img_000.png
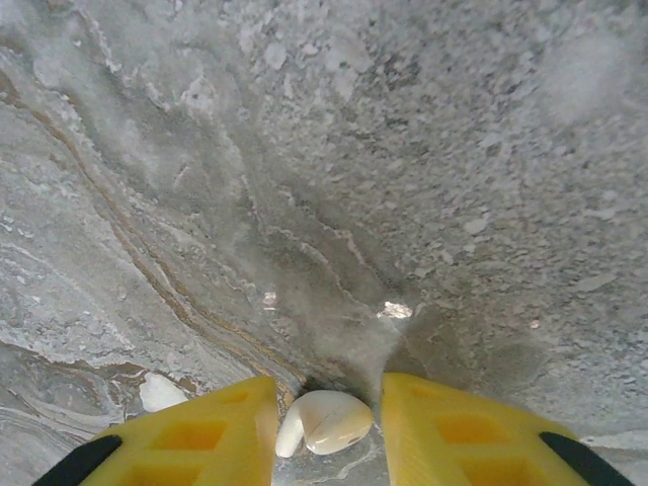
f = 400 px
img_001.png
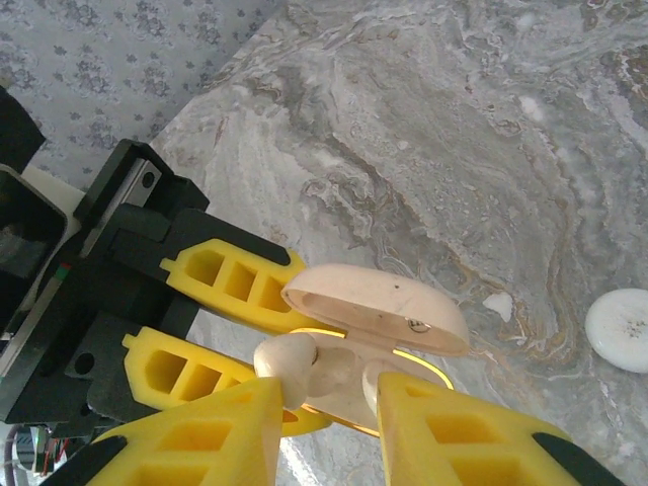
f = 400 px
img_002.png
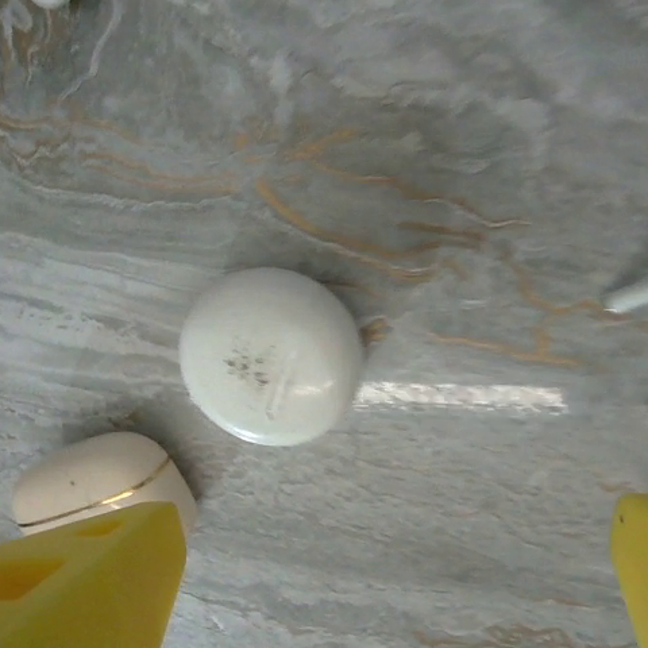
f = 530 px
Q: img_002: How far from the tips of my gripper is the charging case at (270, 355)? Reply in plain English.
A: Around 5.7 centimeters, I'd say.
